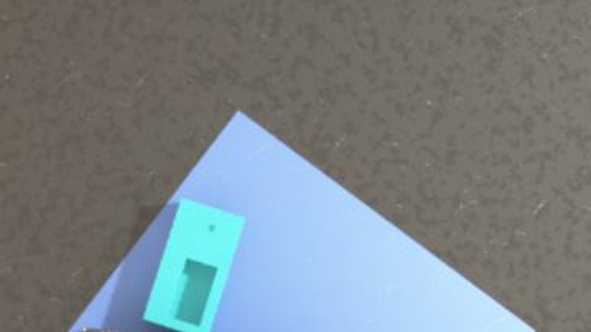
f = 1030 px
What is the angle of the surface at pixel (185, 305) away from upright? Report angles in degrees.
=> Approximately 90°
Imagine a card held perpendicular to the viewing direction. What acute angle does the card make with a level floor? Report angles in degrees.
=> Approximately 10°
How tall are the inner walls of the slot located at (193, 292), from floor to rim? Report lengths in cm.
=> Approximately 1.7cm
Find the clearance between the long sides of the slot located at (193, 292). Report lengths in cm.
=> Approximately 2.5cm
